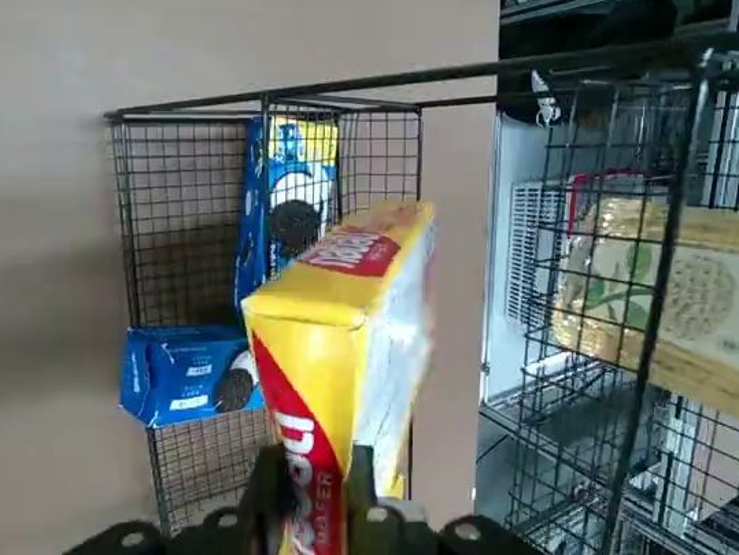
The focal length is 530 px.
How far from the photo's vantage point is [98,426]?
450mm

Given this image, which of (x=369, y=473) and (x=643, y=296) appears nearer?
(x=369, y=473)

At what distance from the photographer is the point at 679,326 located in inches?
6.11

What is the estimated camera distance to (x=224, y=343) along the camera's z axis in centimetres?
39.5

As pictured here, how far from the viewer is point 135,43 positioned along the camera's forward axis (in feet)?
1.329

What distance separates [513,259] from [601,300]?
154.1 centimetres

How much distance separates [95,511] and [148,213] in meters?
0.274

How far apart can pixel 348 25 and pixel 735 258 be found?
1.438 ft

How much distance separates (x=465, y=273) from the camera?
65.1 centimetres

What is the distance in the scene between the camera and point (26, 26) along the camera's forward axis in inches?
14.37

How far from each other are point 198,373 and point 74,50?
257mm

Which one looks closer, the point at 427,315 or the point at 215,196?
the point at 427,315

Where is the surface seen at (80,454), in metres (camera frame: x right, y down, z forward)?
(-0.251, 0.154, 0.446)

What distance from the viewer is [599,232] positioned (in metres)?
0.167

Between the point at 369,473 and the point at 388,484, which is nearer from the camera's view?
the point at 369,473

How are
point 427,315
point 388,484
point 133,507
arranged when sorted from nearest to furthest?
point 388,484
point 427,315
point 133,507

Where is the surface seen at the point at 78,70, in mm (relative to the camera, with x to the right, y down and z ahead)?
(-218, -155, 388)

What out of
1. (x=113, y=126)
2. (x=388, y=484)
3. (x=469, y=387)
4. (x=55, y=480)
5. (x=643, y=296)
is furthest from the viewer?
(x=469, y=387)

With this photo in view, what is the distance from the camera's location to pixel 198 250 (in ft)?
1.528

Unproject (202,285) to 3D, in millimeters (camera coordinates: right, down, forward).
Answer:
(-152, 7, 475)

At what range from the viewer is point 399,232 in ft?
0.634

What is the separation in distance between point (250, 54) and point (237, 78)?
0.024 m

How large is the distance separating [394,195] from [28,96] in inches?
13.37
